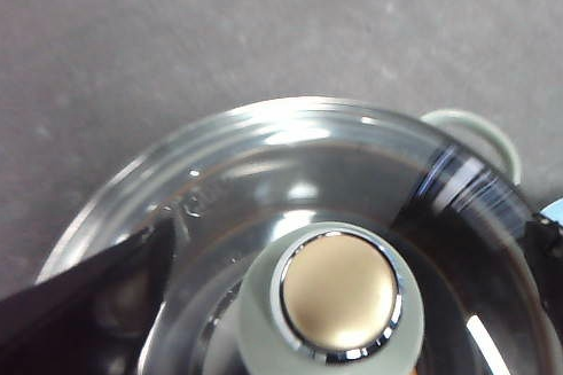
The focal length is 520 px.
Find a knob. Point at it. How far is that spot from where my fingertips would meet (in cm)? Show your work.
Where the fingertips would meet: pixel (352, 233), depth ≈ 13.3 cm
Knob: pixel (335, 293), depth ≈ 17.9 cm
Forward = object depth - fingertip depth = 17.9 - 13.3 = 4.6 cm
Right of the fingertips ≈ -0.6 cm
Down from the fingertips ≈ 3.0 cm
Distance = √(forward² + right² + down²) = √(4.6² + (-0.6)² + 3.0²) = 5.5 cm
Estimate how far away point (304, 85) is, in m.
0.468
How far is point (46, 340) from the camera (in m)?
0.083
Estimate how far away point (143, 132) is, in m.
0.421
